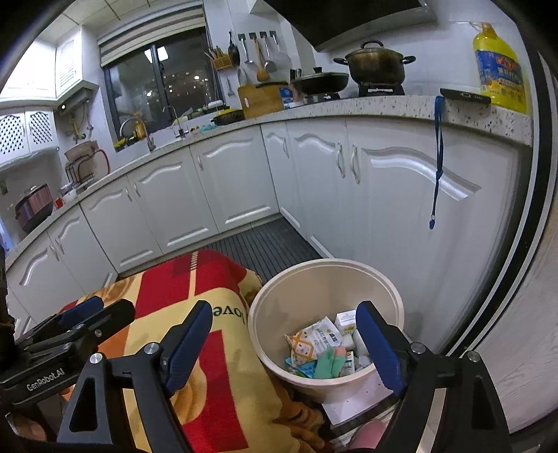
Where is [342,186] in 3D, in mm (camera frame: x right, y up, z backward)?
(196, 194, -641)

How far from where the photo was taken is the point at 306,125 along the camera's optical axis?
0.686m

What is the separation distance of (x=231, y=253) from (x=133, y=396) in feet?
3.925

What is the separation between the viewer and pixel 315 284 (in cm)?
46.7

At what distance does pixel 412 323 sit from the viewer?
0.504 metres

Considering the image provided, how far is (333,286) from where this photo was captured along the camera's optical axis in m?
0.465

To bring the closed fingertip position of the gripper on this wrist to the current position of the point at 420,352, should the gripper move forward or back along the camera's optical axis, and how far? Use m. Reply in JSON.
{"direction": "back", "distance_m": 0.061}

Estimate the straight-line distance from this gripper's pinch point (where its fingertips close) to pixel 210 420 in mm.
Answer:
166

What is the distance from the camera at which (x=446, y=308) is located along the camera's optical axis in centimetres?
36.4

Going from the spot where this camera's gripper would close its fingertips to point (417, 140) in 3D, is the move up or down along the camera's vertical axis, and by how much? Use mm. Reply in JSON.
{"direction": "up", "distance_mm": 236}

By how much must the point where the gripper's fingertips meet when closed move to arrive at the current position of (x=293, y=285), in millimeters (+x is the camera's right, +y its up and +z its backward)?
(25, -45, -323)

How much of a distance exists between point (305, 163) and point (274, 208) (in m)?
0.728

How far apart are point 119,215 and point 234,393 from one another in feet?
4.854

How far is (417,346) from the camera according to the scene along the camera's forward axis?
71 millimetres

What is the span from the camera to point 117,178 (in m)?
1.040

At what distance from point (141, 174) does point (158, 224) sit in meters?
0.376

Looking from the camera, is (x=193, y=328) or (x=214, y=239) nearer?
(x=193, y=328)

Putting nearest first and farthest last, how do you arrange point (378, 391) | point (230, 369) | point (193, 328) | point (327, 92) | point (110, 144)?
point (193, 328) → point (230, 369) → point (378, 391) → point (327, 92) → point (110, 144)

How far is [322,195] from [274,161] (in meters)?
0.562

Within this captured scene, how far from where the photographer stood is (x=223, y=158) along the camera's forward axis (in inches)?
49.35

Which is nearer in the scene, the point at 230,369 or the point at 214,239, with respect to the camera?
the point at 230,369

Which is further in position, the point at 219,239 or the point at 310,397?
the point at 219,239

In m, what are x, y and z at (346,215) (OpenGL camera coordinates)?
(0.220, 0.107, -0.690)

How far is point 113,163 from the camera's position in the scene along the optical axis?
4.489 feet

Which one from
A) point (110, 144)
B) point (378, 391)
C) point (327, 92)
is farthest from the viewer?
point (110, 144)

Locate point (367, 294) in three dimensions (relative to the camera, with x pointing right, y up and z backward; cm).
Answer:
(17.9, -9.7, -41.6)

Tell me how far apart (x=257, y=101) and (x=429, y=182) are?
1444mm
